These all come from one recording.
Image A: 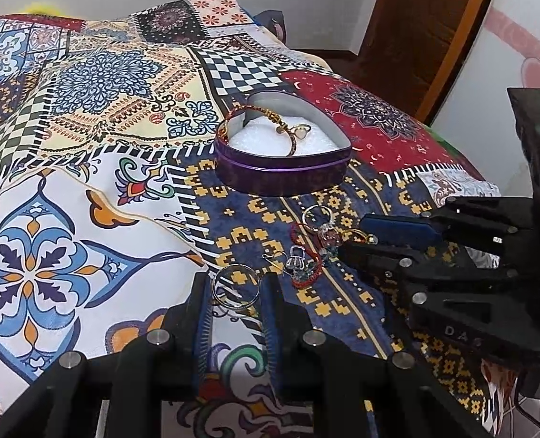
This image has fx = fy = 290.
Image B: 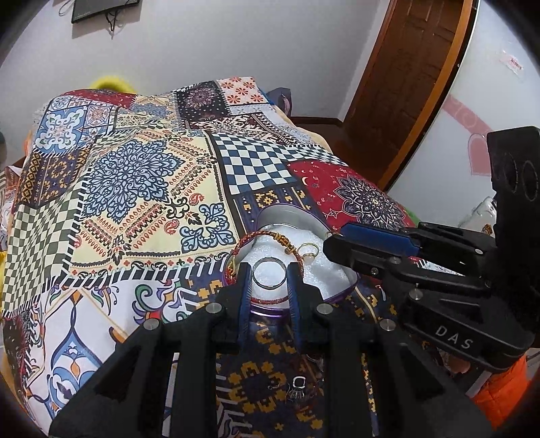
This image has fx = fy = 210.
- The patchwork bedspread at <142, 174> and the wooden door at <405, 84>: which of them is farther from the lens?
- the wooden door
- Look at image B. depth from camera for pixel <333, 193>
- 25.3 centimetres
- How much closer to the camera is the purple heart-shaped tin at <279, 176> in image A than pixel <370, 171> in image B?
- 137.2 centimetres
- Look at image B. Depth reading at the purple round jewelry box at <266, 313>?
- 12.8 centimetres
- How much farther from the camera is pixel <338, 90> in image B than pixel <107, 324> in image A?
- 155.7 centimetres
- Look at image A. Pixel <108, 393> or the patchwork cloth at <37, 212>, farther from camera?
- the patchwork cloth at <37, 212>
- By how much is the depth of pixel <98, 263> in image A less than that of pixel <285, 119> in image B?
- 41.7 centimetres
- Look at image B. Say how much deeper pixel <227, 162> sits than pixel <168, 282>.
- 9.7 centimetres
